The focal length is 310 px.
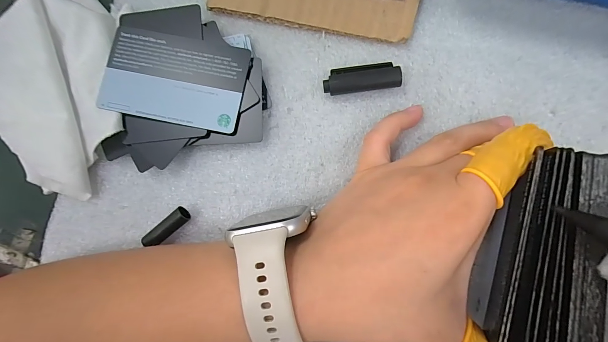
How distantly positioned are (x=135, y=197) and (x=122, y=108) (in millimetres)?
54

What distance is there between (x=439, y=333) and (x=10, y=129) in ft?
0.86

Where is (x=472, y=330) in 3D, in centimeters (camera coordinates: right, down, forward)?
(7.3, 7.0, 13.4)

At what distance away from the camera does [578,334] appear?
0.382 feet

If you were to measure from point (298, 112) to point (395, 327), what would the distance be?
0.13 metres

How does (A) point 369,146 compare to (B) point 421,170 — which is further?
(A) point 369,146

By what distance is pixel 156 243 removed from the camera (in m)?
0.18

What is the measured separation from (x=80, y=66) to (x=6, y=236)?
4.59 inches

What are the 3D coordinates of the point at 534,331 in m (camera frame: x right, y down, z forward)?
(0.089, 0.062, 0.119)

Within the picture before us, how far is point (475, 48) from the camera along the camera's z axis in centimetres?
18.5

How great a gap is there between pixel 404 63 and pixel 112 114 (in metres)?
0.18

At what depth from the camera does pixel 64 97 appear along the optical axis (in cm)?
18.8

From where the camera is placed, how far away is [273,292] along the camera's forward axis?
12.3 centimetres

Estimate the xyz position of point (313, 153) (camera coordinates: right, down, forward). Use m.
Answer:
(0.006, -0.010, 0.186)

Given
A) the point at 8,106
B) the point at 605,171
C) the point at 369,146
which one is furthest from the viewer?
the point at 8,106

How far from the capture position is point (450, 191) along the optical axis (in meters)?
0.13

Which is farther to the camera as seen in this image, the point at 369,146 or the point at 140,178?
the point at 140,178

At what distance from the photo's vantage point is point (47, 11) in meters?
0.19

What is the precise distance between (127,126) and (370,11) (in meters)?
0.16

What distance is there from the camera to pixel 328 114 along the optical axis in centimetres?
18.8

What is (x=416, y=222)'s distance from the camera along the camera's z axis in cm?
12.5

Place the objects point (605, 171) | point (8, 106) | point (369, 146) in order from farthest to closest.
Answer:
point (8, 106) → point (369, 146) → point (605, 171)
